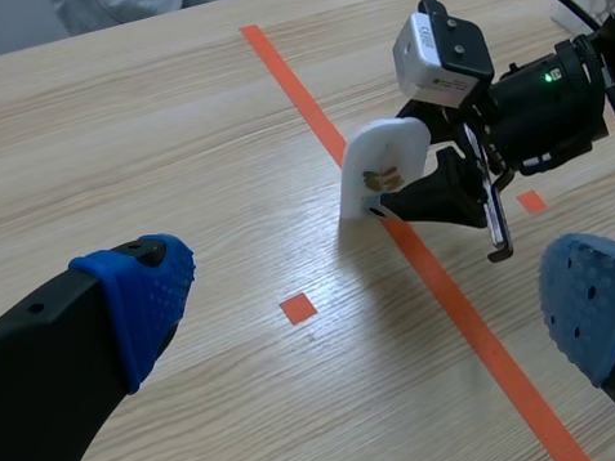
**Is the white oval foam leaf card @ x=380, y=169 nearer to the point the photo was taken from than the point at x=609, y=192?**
yes

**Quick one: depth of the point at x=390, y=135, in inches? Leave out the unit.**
13.1

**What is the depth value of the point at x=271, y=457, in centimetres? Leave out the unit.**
30.1

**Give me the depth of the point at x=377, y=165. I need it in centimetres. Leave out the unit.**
35.1

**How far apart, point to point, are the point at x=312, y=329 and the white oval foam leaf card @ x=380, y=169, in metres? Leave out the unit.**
0.121

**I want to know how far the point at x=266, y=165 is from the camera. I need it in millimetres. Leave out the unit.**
437

